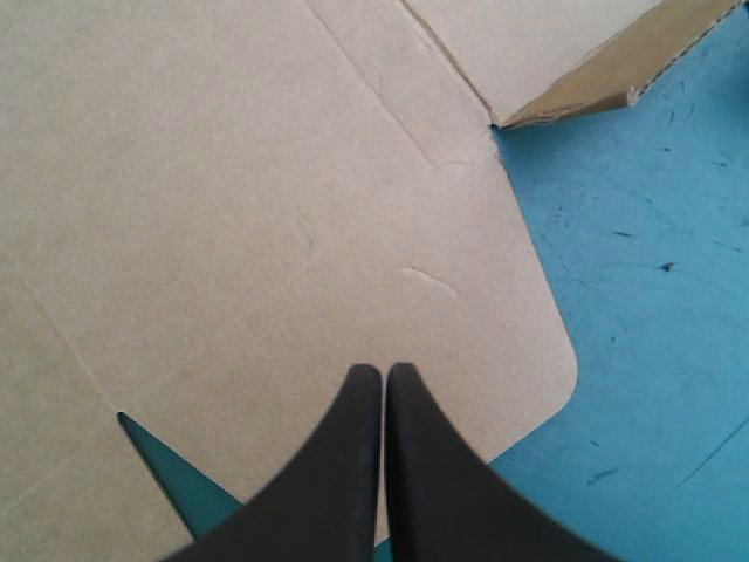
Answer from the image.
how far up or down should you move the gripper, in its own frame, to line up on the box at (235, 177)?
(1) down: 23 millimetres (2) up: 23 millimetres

2

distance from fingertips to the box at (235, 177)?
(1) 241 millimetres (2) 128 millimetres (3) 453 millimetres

2

